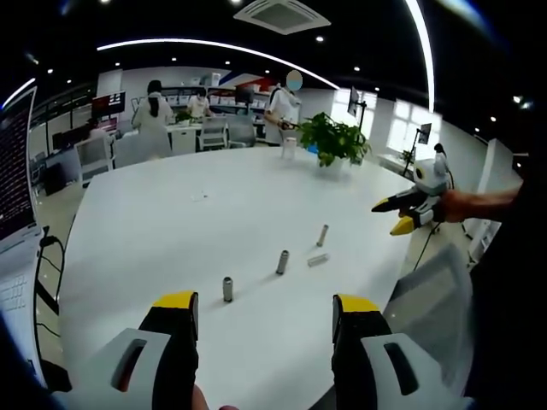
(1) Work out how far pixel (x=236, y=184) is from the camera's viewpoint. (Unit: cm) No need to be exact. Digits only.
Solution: 69
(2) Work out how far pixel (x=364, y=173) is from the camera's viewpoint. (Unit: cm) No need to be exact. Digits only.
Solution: 118
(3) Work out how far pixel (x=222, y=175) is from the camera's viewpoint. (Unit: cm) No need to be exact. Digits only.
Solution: 76
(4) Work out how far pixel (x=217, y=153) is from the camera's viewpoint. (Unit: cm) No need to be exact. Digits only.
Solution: 110
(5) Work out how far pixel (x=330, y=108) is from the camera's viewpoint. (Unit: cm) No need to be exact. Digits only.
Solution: 517
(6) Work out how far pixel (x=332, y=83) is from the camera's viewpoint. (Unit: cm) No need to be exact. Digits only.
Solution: 470
